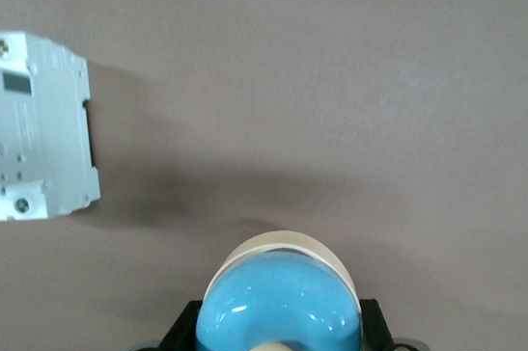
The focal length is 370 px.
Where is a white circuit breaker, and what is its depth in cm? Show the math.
Location: (46, 171)
Endpoints: (48, 40), (48, 217)
Size in pixels = 217 − 40 = 177 px
True size ≈ 7.7 cm
Depth = focal length × true size / size in pixels = 370 × 7.7 / 177 = 16.1 cm
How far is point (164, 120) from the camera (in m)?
0.193
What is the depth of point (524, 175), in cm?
19.6
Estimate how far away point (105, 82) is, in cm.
19.0
